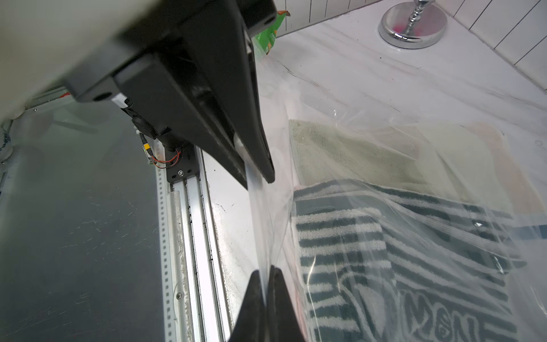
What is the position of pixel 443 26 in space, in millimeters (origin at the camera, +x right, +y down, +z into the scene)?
(455, -343, 490)

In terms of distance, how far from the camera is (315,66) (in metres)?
0.51

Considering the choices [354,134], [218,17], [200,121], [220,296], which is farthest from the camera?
[354,134]

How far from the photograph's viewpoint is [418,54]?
1.601 ft

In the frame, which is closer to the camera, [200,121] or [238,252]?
[200,121]

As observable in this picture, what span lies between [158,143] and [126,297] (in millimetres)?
287

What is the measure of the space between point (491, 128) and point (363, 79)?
0.26 metres

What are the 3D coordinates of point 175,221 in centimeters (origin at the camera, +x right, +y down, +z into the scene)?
(-17.8, 9.3, 37.7)

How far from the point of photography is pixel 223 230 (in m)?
0.36

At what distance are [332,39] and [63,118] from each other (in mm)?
776

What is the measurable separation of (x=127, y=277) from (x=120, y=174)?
0.21 meters

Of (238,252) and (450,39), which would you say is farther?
(450,39)

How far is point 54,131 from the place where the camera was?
0.51m

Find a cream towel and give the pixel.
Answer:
(355, 154)

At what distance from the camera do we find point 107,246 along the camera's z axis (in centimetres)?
37.2

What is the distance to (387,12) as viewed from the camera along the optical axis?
1.754 feet

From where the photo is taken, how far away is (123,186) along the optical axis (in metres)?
0.42

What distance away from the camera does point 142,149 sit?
0.46m
